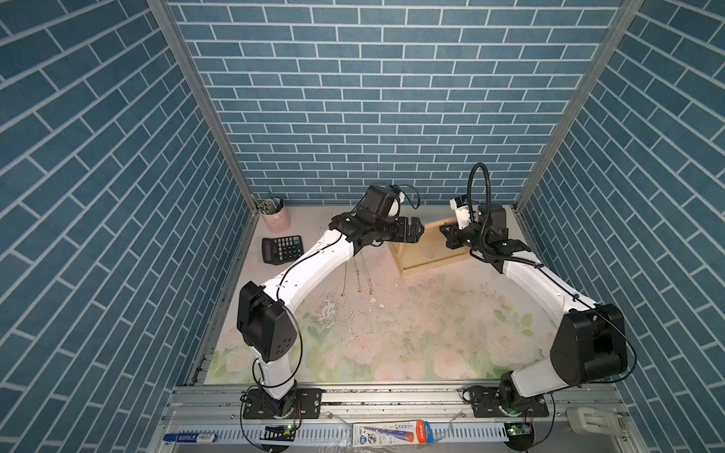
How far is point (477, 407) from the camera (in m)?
0.745
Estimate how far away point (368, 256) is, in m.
1.065
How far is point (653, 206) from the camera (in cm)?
66.8
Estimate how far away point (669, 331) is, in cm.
63.5
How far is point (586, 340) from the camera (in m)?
0.439
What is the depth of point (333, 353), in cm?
84.3
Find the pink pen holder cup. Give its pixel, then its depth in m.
(279, 222), 1.077 m
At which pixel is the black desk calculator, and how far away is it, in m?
(275, 250), 1.050 m
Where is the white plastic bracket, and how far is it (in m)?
(583, 421), 0.693 m
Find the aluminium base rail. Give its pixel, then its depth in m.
(324, 418), 0.731 m
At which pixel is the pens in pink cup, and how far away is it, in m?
(269, 206), 0.989 m
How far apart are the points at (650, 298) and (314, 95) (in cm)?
107.3
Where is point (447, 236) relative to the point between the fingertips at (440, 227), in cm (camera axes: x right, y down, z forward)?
1.3, 2.5, -3.7
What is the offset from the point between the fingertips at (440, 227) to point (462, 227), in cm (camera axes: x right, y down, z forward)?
4.2, -0.1, -9.4
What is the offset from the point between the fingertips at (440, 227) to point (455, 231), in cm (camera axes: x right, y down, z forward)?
1.9, 1.3, -10.4
